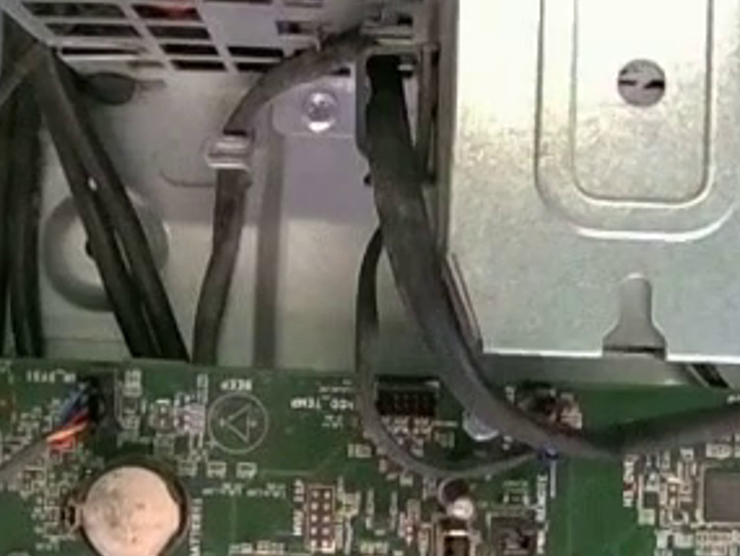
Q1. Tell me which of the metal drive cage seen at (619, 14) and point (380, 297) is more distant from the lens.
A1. point (380, 297)

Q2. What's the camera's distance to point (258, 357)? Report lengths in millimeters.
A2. around 229 mm

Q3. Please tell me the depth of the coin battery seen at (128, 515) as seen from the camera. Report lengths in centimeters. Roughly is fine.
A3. around 21 cm

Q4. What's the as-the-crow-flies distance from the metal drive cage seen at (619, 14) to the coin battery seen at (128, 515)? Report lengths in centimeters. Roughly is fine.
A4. around 14 cm

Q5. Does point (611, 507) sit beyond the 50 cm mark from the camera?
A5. no

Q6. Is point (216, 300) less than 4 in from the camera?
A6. no

